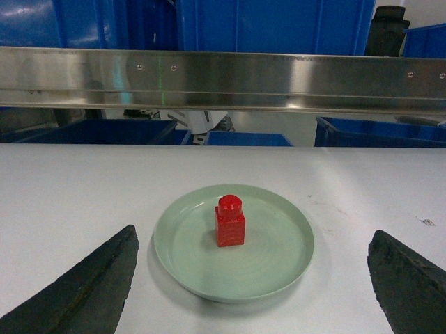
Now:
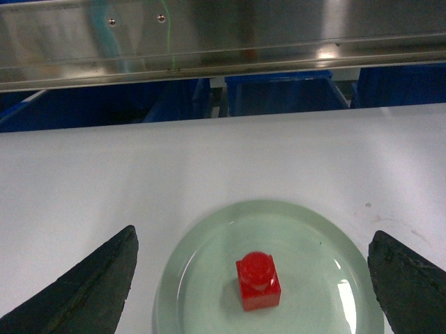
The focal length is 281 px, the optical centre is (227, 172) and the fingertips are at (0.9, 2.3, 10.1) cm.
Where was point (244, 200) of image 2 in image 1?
[221, 184]
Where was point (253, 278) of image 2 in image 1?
[227, 209]
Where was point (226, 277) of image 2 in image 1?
[205, 230]
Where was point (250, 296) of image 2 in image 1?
[224, 225]
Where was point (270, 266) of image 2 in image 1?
[239, 204]
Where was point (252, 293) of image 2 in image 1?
[226, 223]
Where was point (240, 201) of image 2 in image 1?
[218, 184]
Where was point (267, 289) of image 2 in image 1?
[237, 217]
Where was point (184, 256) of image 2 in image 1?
[174, 215]
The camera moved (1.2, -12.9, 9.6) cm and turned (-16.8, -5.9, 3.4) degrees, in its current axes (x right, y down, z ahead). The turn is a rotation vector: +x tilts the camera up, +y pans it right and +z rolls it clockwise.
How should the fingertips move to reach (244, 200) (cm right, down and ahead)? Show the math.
Same point in image 1: (221, 184)
Lens distortion: small
Without the rotation = (221, 184) rotated by (16.8, 5.9, -3.4) degrees = (249, 99)
Shift in y = 99 - 200 = -101 px
Pixels from centre = 99 - 172 = -73 px
Depth = (focal length × move down - pixels from centre × move ahead) / shift = (281 × (-12.9) - (-73) × 9.6) / (-101) = (-3624.9 - (-700.8)) / (-101) = -2924.1 / (-101) = 29.0 cm
Right of the camera = (x - centre x) × depth / focal length = (244 - 227) × 29.0 / 281 = 1.8 cm
Down from the camera = (y - centre y) × depth / focal length = (200 - 172) × 29.0 / 281 = 2.9 cm
From the fingertips = (right, down, depth) - fingertips = (1.8, 2.9, 29.0) - (0.9, 2.3, 10.1) = (0.9, 0.6, 18.9) cm
Is that point where the fingertips would close? no
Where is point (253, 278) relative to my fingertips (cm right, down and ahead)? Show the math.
Same point in image 1: (227, 209)
Lens distortion: small
Without the rotation = (227, 209) rotated by (16.8, 5.9, -3.4) degrees = (256, 125)
Shift in y = 125 - 278 = -153 px
Pixels from centre = 125 - 172 = -47 px
Depth = (focal length × move down - pixels from centre × move ahead) / shift = (281 × (-12.9) - (-47) × 9.6) / (-153) = (-3624.9 - (-451.2)) / (-153) = -3173.7 / (-153) = 20.7 cm
Right of the camera = (x - centre x) × depth / focal length = (253 - 227) × 20.7 / 281 = 1.9 cm
Down from the camera = (y - centre y) × depth / focal length = (278 - 172) × 20.7 / 281 = 7.8 cm
From the fingertips = (right, down, depth) - fingertips = (1.9, 7.8, 20.7) - (0.9, 2.3, 10.1) = (1.0, 5.5, 10.6) cm
Is that point where the fingertips would close? no
